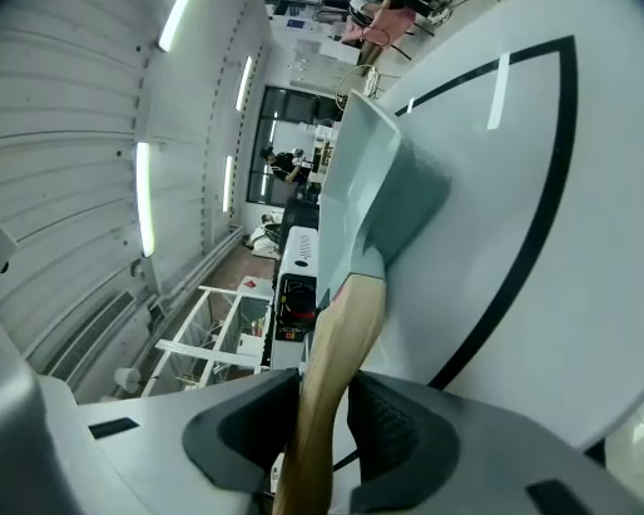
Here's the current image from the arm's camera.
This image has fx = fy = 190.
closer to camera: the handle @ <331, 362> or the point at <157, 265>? The handle @ <331, 362>.
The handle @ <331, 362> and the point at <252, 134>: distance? 19.1ft.
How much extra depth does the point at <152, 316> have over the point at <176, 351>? 1.9ft.
